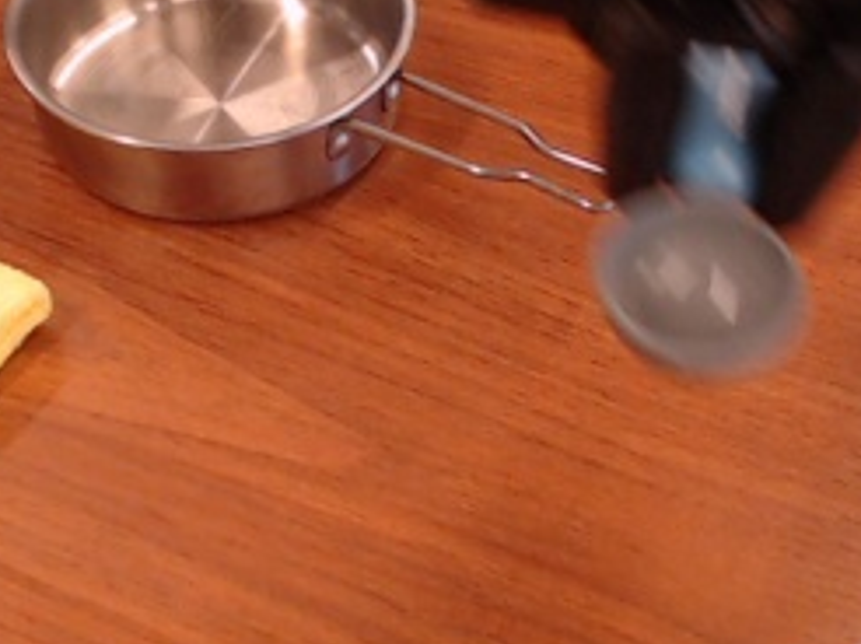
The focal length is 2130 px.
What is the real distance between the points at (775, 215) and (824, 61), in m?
0.040
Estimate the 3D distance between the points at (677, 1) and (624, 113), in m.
0.025
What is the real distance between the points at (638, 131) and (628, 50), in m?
0.020
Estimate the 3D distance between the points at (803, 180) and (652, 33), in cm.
4.3
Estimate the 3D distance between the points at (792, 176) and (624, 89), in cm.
3.5
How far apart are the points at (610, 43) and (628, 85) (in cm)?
0.9
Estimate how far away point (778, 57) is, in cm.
36.1
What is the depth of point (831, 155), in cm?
36.5
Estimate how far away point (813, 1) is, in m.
0.357
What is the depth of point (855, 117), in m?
0.356
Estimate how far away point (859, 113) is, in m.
0.355
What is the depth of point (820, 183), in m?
0.372
